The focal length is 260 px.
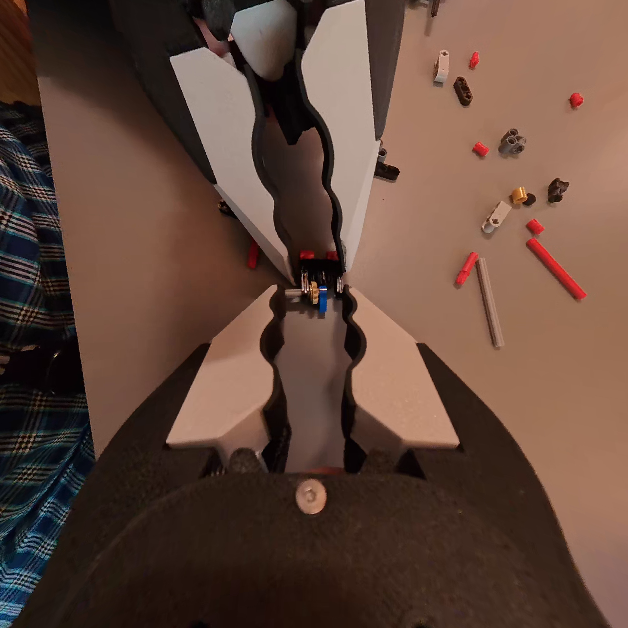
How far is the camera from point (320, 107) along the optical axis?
9.5 cm

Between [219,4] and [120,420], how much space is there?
0.166 metres

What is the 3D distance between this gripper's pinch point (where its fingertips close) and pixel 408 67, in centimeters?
18.5

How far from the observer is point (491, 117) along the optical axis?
18.9cm

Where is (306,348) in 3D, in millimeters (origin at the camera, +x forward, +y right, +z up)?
(141, -4, -19)

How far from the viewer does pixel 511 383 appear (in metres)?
0.144

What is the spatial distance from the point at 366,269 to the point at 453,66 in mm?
181

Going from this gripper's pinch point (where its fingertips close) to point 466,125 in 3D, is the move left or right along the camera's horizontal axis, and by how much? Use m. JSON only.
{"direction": "right", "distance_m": 0.107}

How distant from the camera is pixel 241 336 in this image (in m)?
0.096

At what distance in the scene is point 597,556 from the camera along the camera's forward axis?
12.6 cm

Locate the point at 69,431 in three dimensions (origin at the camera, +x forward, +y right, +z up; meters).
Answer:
(0.152, -0.141, -0.068)

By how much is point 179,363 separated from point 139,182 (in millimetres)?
112

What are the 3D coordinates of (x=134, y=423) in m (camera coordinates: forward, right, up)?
(0.066, -0.045, -0.028)

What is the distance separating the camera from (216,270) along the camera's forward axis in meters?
0.148

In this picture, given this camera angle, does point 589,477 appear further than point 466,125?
No

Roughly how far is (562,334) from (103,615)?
0.211 meters

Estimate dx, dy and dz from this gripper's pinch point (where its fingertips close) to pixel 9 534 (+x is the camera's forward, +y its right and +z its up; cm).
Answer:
(0.6, -18.4, -14.8)

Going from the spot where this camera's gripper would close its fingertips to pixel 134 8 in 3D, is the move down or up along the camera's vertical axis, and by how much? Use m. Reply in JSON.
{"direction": "up", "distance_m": 0.073}

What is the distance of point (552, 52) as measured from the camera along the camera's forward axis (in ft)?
0.685

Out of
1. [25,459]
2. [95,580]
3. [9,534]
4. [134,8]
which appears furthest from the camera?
[9,534]

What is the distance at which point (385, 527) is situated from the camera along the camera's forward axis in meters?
0.045

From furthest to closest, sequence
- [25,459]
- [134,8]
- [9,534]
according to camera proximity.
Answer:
[9,534] → [25,459] → [134,8]

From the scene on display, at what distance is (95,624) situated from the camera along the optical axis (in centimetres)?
3.6

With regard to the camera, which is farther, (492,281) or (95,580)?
(492,281)

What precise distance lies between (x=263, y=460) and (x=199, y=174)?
0.166 m

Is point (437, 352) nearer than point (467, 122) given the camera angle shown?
Yes

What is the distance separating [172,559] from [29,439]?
0.155 m
